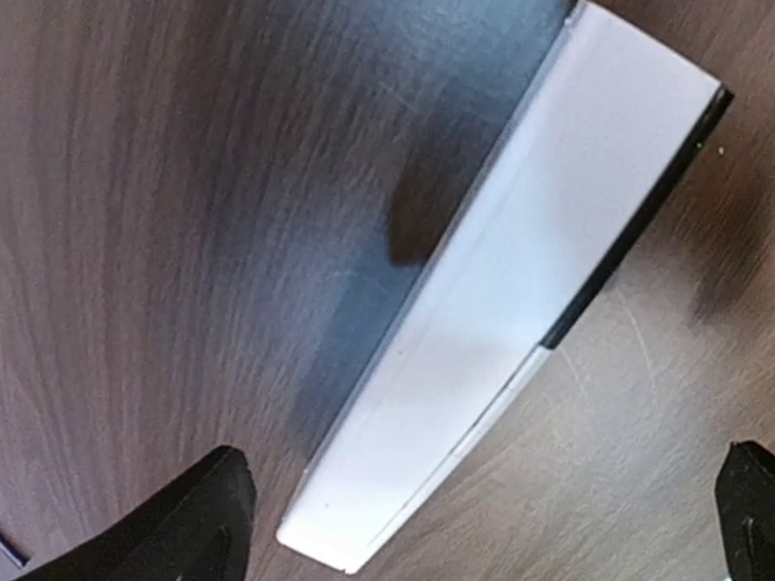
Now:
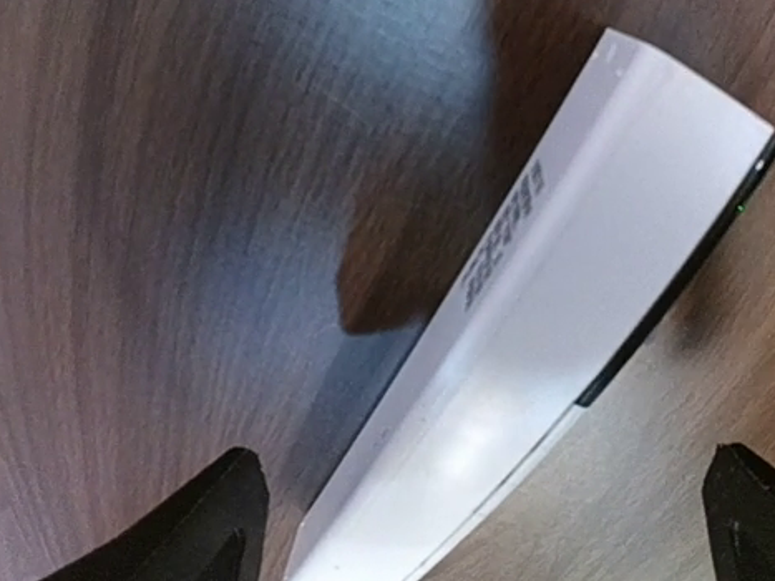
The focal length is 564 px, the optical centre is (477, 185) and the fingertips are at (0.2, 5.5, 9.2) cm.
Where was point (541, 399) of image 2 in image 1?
[508, 338]
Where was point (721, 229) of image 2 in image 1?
[672, 177]
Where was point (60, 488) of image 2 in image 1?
[87, 436]
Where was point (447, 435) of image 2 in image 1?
[422, 371]
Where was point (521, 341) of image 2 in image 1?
[488, 275]
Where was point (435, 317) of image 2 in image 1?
[426, 264]
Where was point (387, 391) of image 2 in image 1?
[383, 338]
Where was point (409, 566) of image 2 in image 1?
[392, 507]
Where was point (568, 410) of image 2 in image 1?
[533, 351]
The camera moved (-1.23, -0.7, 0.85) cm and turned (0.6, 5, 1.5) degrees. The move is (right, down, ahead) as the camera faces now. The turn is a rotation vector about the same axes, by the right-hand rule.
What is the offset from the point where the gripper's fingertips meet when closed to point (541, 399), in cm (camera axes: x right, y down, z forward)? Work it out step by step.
Match in image 1: (508, 338)
Lens distortion: small
Corrected for the turn = (508, 338) rotated by (-0.6, -5, -1.5) degrees = (463, 344)
Shift in x = 463 − 541 = -78 px
Pixels from centre = 463 − 477 = -14 px
Depth = (focal length × move right − pixels from centre × move ahead) / shift = (564 × (-1.23) − (-14) × 0.85) / (-78) = (-693.72 − (-11.9)) / (-78) = -681.82 / (-78) = 8.7 cm
Right of the camera ≈ 1.0 cm
Down from the camera ≈ 3.5 cm
Offset = (right, down, depth) − fingertips = (1.0, 3.5, 8.7) − (0.2, 5.5, 9.2) = (0.8, -2.0, -0.5) cm
Between the fingers? no
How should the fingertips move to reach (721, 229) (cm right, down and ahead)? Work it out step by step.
Match in image 1: (672, 177)
Lens distortion: significant, but it mostly cancels in the depth
Corrected for the turn = (672, 177) rotated by (-0.6, -5, -1.5) degrees = (618, 179)
Shift in x = 618 − 721 = -103 px
Pixels from centre = 618 − 477 = 141 px
Depth = (focal length × move right − pixels from centre × move ahead) / shift = (564 × (-1.23) − 141 × 0.85) / (-103) = (-693.72 − 119.85) / (-103) = -813.57 / (-103) = 7.9 cm
Right of the camera ≈ 3.6 cm
Down from the camera ≈ 0.7 cm
Offset = (right, down, depth) − fingertips = (3.6, 0.7, 7.9) − (0.2, 5.5, 9.2) = (3.4, -4.8, -1.3) cm
Between the fingers? no
